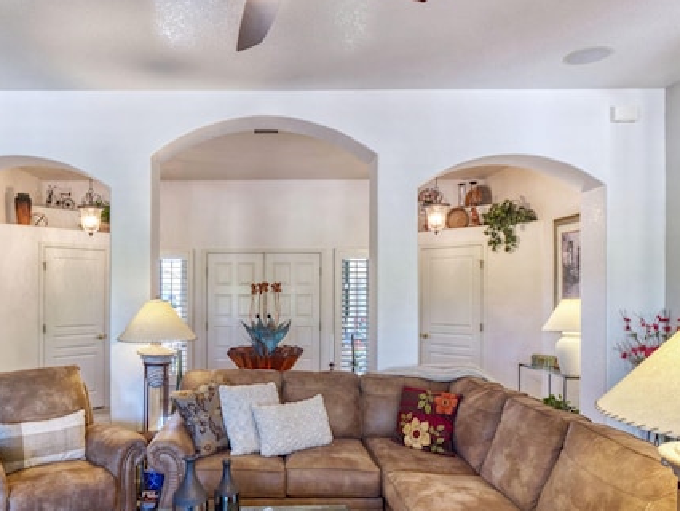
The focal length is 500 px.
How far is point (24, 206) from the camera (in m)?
5.426
